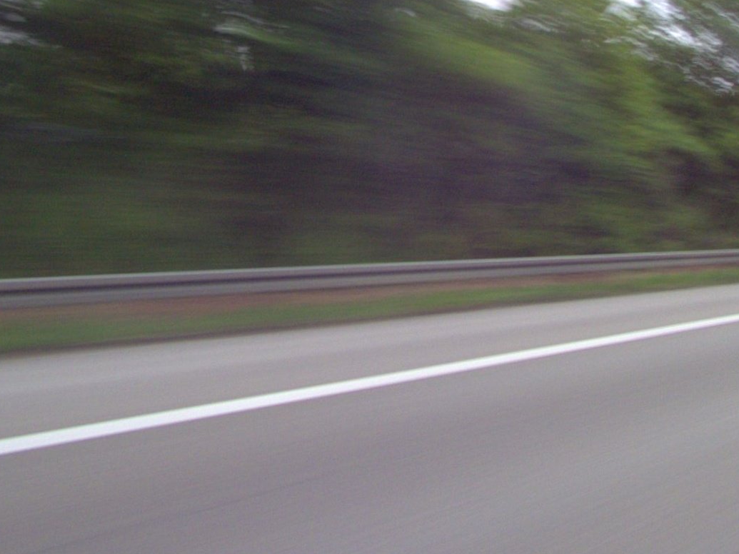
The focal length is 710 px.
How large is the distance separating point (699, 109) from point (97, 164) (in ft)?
74.1

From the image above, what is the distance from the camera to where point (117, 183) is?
12.6 meters

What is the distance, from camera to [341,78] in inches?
589

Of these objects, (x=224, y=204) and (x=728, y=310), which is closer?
(x=728, y=310)

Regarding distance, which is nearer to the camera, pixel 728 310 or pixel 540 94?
pixel 728 310

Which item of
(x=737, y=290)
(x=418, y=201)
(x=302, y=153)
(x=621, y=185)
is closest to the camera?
(x=737, y=290)

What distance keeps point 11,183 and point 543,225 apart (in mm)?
12847

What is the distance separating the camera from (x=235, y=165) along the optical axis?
13863 millimetres

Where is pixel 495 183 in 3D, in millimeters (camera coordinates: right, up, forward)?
(3345, 2377, 18326)

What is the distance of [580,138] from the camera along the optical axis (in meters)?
19.9

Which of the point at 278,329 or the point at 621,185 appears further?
the point at 621,185

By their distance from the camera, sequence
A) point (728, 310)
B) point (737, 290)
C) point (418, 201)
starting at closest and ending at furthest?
point (728, 310) < point (737, 290) < point (418, 201)

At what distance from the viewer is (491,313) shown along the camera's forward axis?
36.4 ft

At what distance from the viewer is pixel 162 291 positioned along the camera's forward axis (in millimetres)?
8867

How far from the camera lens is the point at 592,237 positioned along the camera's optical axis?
20.1m

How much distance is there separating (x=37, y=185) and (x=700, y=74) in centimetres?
2391

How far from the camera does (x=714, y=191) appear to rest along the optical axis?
25876 millimetres

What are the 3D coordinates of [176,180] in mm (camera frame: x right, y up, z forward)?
(-3508, 1704, 13144)

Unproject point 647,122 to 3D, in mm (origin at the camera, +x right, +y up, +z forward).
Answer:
(9119, 4862, 22366)

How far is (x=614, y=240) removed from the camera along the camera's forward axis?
20111 millimetres

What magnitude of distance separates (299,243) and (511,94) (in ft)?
26.0

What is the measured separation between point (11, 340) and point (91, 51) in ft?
28.0

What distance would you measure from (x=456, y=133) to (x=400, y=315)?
871cm
